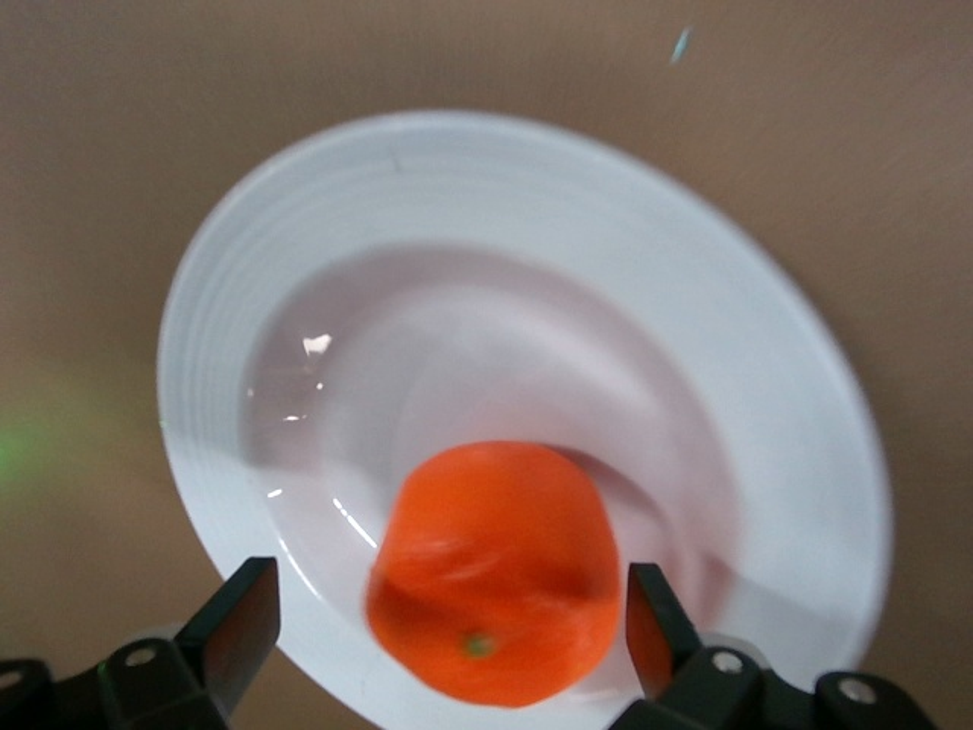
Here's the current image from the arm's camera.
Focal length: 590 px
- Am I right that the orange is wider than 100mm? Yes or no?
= No
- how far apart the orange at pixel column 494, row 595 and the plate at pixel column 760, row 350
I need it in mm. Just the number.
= 83
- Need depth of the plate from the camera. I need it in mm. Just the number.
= 130
